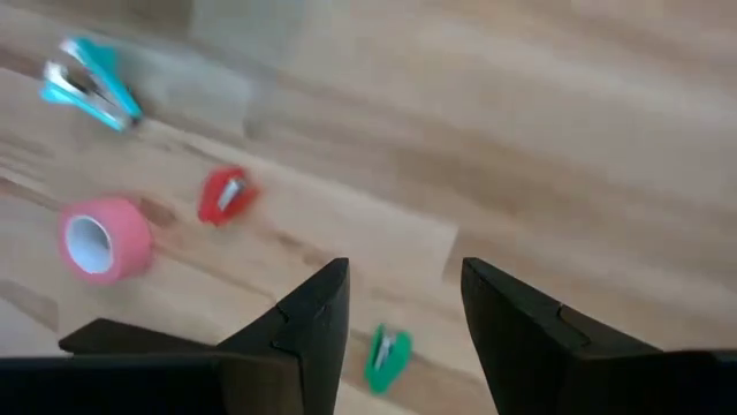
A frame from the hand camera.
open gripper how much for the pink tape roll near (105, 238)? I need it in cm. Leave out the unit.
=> 6.7
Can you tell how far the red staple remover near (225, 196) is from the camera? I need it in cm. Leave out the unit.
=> 23.7
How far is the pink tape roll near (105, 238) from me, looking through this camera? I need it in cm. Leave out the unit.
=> 26.9
